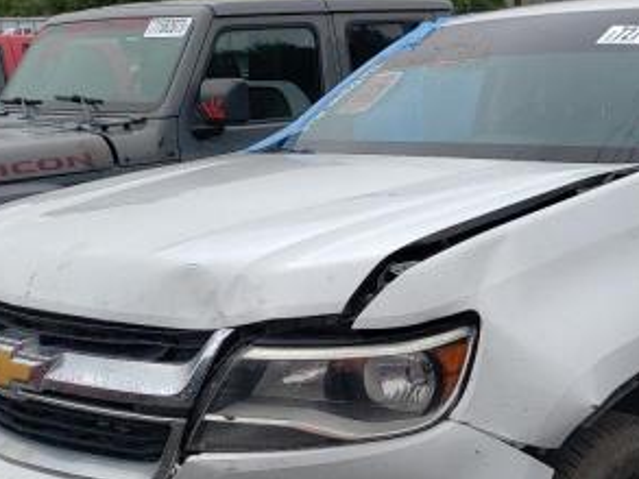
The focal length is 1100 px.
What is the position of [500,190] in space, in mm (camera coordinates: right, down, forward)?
(427, -117, 2582)

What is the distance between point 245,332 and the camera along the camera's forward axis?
213 centimetres

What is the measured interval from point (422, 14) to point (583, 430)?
15.4 feet

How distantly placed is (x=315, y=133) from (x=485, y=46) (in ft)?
2.12

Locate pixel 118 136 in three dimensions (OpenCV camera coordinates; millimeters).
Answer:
(-930, -479, 5388)

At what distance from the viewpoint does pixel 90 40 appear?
6156 millimetres

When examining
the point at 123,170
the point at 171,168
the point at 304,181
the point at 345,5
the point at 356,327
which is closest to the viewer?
the point at 356,327

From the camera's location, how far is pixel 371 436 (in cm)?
202

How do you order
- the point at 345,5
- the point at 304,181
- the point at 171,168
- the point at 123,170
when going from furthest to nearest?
the point at 345,5 → the point at 123,170 → the point at 171,168 → the point at 304,181

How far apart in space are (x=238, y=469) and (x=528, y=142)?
1475 millimetres

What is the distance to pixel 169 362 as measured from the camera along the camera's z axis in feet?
7.22

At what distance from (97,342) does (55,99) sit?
3.96 meters

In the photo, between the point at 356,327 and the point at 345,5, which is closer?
the point at 356,327

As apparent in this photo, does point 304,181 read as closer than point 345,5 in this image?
Yes

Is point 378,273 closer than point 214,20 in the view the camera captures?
Yes

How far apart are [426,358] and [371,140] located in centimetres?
159

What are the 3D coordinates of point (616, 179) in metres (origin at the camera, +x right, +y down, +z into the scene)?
(0.72, -0.15, 2.61)

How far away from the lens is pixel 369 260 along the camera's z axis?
7.00ft

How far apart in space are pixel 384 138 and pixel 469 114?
0.29 metres

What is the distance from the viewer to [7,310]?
8.48 feet

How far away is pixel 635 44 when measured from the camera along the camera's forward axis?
3254 millimetres

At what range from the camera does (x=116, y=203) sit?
2933mm

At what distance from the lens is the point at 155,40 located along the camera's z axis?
5.81 meters
